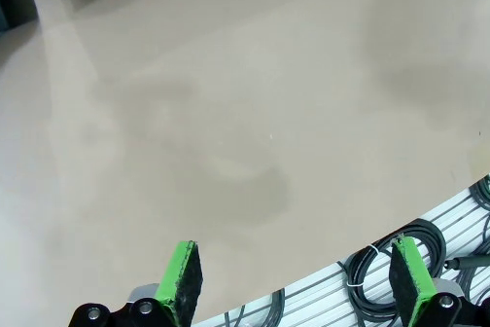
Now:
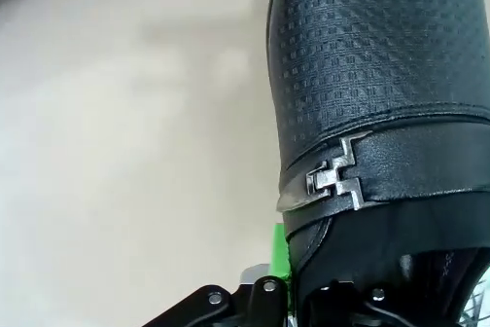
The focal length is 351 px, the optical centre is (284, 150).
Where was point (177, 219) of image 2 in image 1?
[348, 142]
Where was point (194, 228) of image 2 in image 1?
[362, 148]
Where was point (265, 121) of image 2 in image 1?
[403, 48]
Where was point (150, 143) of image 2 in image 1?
[322, 77]
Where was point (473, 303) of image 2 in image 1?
out of view
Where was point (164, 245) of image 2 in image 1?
[338, 172]
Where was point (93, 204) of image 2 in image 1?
[271, 147]
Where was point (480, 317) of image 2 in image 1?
out of view
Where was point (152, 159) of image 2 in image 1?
[325, 91]
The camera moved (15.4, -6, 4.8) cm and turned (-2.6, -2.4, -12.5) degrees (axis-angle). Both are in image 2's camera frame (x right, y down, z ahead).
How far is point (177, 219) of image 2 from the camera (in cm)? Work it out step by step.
Match in image 1: (348, 142)
Lens distortion: too large to triangulate
Depth by eye: about 25.8 cm
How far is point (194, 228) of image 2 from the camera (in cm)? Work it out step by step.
Match in image 1: (362, 148)
Lens distortion: small
Without the rotation = (362, 148) rotated by (2.6, 2.4, 12.5) degrees = (378, 151)
Disparity in x = 378 - 194 = 184 px
Pixels from centre = 378 - 284 = 94 px
Depth = (focal length * move right - pixels from centre * move ahead) / disparity = (351 * 15.4 - 94 * 4.8) / 184 = (5405.4 - 451.2) / 184 = 4954.2 / 184 = 26.9 cm
